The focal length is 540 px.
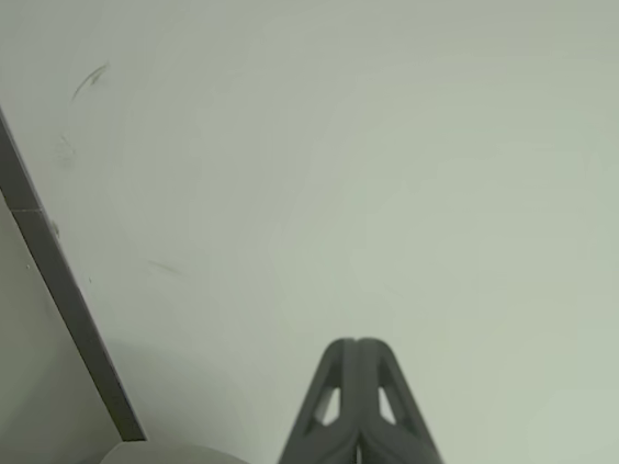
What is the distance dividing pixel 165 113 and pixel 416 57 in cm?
31.7

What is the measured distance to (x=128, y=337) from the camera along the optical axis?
85.1 centimetres

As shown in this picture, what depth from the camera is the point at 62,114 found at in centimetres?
72.7

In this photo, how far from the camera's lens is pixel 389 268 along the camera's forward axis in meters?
0.765

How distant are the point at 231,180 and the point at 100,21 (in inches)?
9.05

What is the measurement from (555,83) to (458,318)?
1.129 feet

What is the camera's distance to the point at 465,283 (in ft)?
2.491

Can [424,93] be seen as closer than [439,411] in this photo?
Yes

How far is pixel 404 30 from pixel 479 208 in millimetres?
242

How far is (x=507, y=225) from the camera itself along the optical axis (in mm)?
720

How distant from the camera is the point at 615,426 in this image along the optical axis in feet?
2.675

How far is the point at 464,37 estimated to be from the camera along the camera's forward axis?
2.140ft

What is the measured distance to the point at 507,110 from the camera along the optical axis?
66.9 centimetres

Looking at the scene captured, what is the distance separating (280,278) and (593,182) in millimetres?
448

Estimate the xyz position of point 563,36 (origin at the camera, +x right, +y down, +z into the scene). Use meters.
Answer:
(0.295, -0.226, 0.626)

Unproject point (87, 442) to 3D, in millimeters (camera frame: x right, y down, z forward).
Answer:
(-390, 370, 930)

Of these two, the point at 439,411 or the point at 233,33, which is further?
the point at 439,411

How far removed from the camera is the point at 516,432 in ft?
2.763

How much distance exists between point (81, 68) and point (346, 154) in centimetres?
33.4

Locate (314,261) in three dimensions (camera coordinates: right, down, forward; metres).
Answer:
(0.008, 0.043, 0.773)
